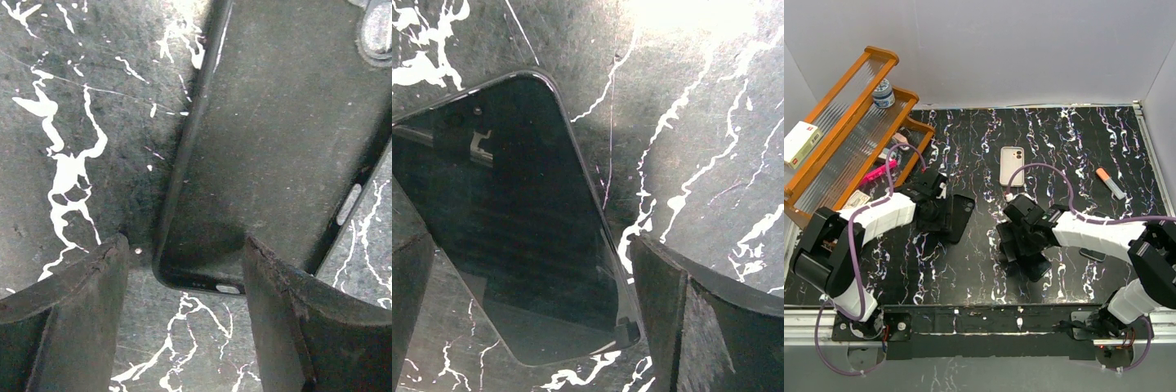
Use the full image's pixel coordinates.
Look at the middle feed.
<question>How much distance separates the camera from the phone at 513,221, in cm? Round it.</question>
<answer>15 centimeters</answer>
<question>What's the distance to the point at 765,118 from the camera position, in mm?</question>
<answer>138 millimeters</answer>
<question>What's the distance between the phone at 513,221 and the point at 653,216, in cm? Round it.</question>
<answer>6 centimeters</answer>
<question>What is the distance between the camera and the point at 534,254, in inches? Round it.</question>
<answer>6 inches</answer>
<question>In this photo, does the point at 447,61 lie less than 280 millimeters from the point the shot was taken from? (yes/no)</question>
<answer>yes</answer>
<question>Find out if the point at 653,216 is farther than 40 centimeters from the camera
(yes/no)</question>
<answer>no</answer>
